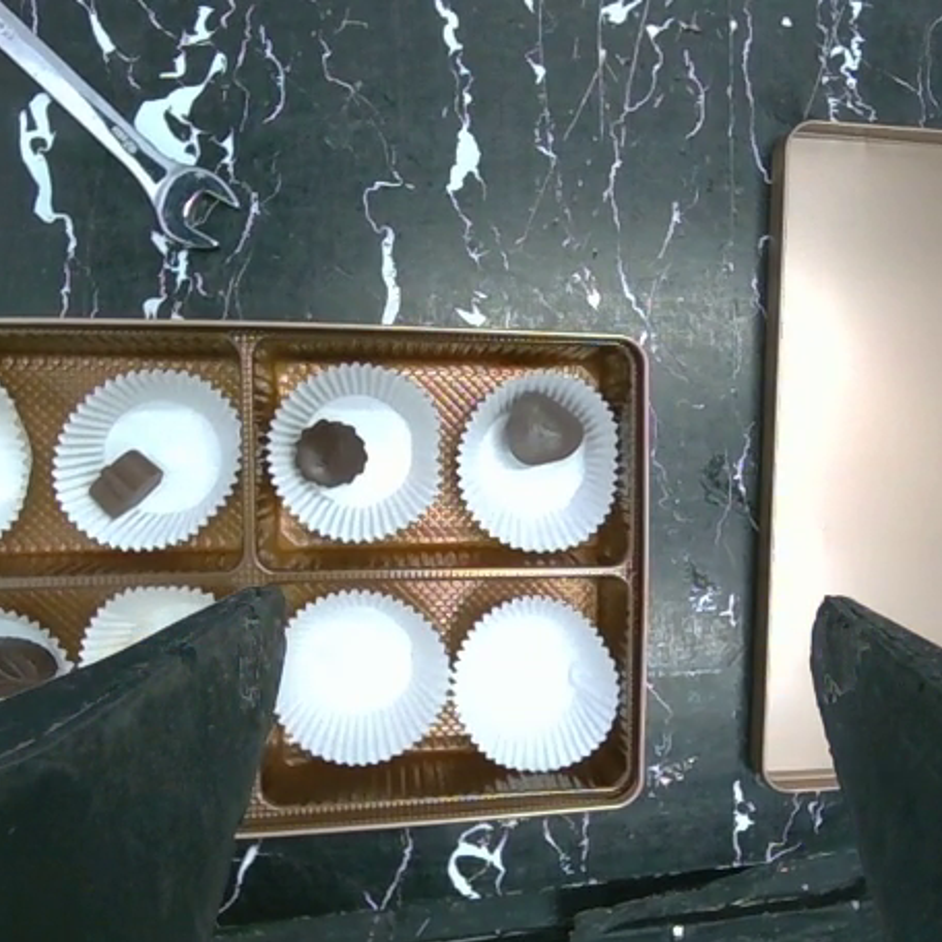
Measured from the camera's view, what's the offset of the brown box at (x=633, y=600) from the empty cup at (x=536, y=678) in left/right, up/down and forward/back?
41 millimetres right, then 36 millimetres up, then 14 millimetres back.
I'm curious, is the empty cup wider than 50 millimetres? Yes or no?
Yes.
